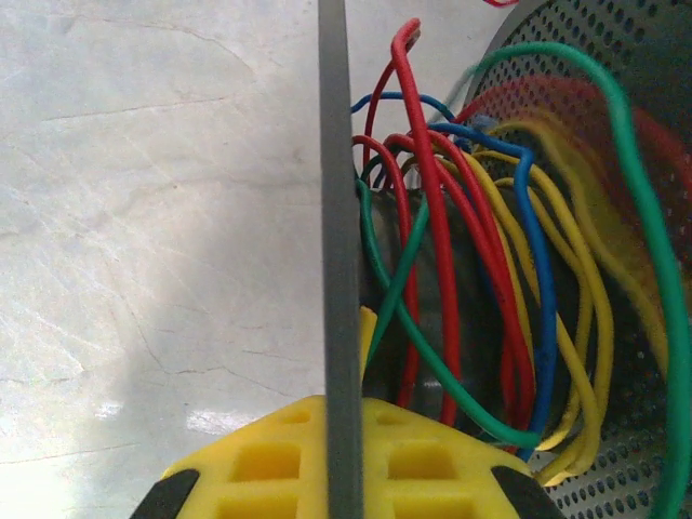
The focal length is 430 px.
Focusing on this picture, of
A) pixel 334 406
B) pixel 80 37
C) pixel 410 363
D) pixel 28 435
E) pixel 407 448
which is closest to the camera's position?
pixel 334 406

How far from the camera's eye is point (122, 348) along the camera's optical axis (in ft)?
0.85

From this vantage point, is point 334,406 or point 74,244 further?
point 74,244

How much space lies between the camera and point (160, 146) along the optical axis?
9.65 inches

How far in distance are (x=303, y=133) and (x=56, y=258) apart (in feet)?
0.53

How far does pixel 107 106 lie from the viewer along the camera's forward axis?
0.778 feet

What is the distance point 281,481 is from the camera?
61 mm

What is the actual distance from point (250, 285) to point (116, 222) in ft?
0.28

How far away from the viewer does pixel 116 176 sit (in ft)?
0.80

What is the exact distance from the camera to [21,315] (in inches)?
9.64

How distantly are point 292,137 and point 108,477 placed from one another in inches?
9.59

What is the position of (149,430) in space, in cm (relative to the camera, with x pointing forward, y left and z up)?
(26.8, 12.1, -10.8)

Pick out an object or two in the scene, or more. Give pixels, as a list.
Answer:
- perforated flange (642, 130)
- cables (446, 281)

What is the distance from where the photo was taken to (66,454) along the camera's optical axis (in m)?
0.26

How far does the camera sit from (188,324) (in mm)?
263

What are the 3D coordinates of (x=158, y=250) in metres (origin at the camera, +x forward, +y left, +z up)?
(0.253, 0.109, 0.006)

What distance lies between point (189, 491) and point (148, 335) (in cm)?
22.3

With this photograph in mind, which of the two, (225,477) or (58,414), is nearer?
(225,477)
